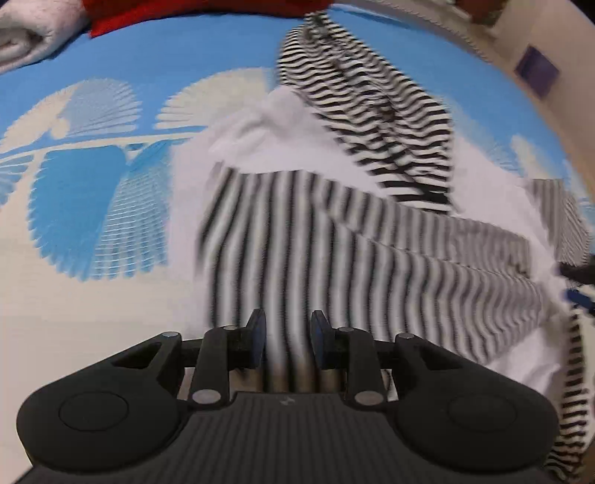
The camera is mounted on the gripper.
What's the camera's distance to pixel (238,225), in centimeters?
Looks like 21.1 cm.
Pixel (209,240) is it farther from camera than pixel (311,136)? Answer yes or no.
no
Determine the additional camera distance of pixel (465,74) over pixel (401,194). I need it in centimeters.
25.5 cm, approximately.
